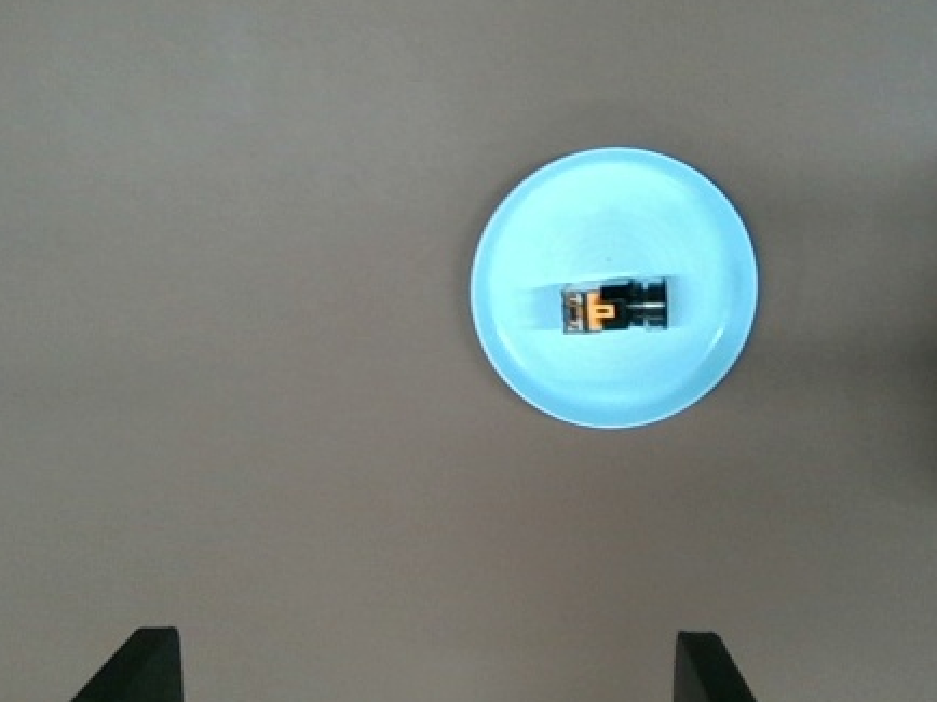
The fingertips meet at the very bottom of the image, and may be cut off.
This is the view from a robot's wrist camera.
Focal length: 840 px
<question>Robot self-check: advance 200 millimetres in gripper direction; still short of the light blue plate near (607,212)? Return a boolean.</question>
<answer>True</answer>
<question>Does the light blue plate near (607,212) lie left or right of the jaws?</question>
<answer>Right</answer>
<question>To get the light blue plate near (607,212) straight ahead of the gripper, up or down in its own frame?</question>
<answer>Up</answer>
